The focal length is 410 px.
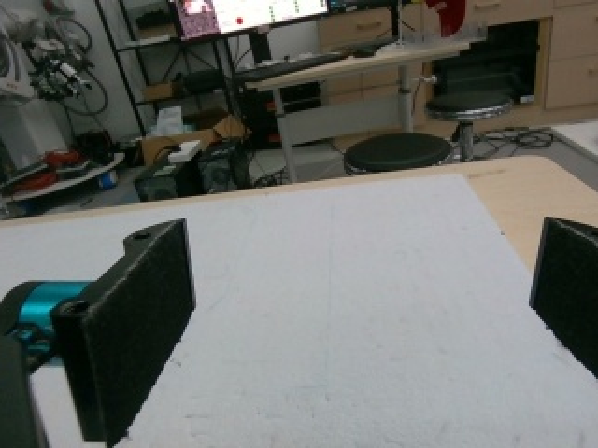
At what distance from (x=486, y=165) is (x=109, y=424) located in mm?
456

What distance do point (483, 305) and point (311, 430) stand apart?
116mm

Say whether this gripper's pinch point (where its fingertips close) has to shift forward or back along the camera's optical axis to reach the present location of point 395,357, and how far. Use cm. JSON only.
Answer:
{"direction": "forward", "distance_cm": 8.8}

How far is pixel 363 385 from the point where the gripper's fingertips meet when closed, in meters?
0.104

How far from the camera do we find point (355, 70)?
1.392 m

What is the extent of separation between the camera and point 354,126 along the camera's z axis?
1.921 metres

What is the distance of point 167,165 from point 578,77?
231.2 centimetres

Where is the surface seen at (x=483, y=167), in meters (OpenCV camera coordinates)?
(0.205, -0.064, 0.441)

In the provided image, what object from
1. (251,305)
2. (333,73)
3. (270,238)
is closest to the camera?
(251,305)

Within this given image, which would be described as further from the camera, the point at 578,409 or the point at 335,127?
the point at 335,127

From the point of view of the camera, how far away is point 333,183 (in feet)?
1.387

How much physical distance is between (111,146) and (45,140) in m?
0.456

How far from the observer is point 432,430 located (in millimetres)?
162

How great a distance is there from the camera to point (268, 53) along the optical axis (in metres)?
1.771

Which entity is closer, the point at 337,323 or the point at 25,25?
the point at 337,323

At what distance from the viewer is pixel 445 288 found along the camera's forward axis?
23.8 centimetres

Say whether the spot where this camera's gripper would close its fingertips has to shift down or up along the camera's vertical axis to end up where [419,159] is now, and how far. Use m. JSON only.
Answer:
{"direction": "up", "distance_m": 0.181}

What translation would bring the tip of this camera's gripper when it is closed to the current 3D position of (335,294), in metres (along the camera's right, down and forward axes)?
(0.009, 0.038, 0.143)

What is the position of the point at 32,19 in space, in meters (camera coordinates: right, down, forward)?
(-1.776, -1.370, 2.785)

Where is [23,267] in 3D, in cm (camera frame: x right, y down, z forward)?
(-24.6, 3.9, 37.3)

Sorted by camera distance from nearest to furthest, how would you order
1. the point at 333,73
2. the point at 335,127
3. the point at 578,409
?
the point at 578,409 → the point at 333,73 → the point at 335,127

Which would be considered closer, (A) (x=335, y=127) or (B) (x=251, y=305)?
(B) (x=251, y=305)

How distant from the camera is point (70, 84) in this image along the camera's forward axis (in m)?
2.695

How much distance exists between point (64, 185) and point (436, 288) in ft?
9.225

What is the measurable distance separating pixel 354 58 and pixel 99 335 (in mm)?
1578

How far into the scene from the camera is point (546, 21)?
2169mm

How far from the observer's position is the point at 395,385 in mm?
185
